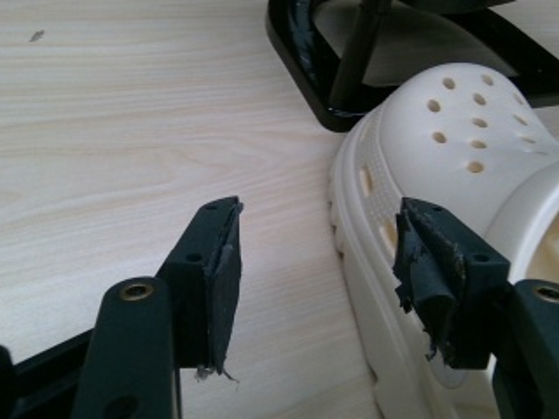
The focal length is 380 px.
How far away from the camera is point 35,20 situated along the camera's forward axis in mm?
269

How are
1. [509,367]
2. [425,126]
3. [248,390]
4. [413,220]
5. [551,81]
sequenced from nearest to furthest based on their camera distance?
[509,367] < [413,220] < [248,390] < [425,126] < [551,81]

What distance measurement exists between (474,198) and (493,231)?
0.028m

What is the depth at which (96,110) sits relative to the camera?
0.225m

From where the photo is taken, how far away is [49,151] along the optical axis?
0.657ft

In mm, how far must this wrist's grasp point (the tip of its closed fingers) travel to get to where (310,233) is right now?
86

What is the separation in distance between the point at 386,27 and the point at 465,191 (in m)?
0.286

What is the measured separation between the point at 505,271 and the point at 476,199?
0.063 meters

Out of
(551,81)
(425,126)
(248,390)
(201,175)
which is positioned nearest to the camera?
(248,390)

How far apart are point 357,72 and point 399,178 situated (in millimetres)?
91

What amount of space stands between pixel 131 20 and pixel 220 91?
0.105m

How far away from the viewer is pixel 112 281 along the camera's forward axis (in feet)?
0.534

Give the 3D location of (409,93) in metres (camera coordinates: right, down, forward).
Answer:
(0.066, -0.059, 0.189)

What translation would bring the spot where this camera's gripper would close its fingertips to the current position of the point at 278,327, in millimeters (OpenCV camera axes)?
(-13, 45, 51)

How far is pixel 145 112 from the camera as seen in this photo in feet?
0.760

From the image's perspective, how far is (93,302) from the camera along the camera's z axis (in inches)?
6.16

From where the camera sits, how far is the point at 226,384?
0.146m

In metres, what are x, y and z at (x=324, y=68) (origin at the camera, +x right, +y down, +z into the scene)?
(0.032, -0.101, 0.270)

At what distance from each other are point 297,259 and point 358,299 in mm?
36

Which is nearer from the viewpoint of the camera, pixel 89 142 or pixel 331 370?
pixel 331 370

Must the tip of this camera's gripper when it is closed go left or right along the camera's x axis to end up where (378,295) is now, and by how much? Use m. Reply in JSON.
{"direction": "right", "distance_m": 0.028}

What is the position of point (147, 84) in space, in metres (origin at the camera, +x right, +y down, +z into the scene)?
(-0.086, -0.082, 0.248)

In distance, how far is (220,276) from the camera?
78 millimetres

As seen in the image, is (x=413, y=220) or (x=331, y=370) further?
(x=331, y=370)

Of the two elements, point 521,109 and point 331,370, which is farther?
point 521,109

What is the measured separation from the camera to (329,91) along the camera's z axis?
0.254m

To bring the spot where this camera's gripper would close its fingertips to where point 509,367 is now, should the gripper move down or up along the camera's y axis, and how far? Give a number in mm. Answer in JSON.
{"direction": "down", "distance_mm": 23}
